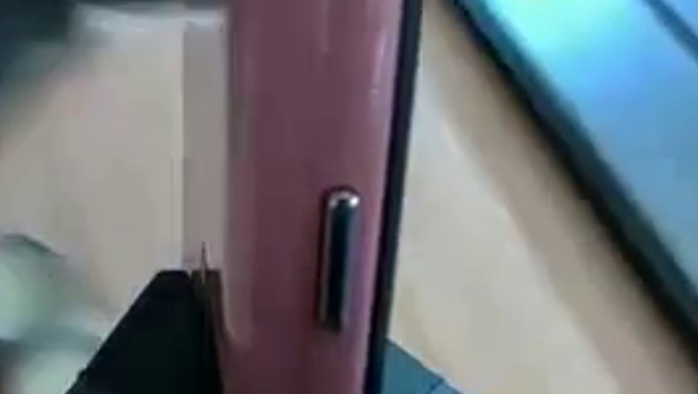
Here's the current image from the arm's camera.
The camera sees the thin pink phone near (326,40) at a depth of 6.0 centimetres.
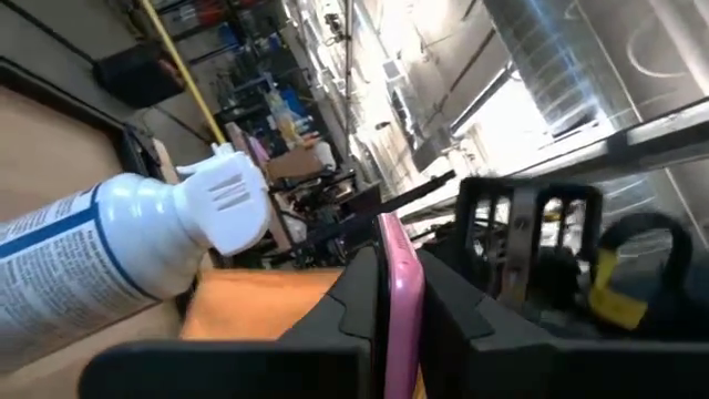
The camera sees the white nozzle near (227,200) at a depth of 17.0 centimetres.
